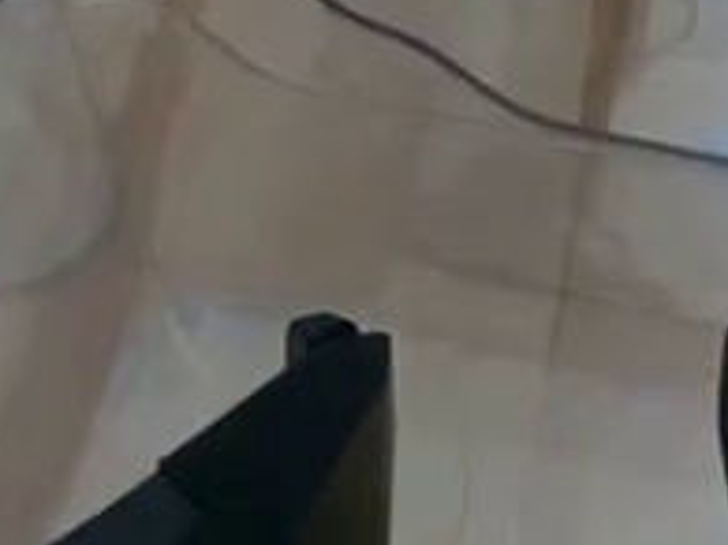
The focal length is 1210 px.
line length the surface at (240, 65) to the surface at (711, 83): 14.3 cm
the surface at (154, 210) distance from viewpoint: 35.0 cm
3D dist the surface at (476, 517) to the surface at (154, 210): 12.8 cm
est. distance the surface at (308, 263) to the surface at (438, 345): 4.4 cm
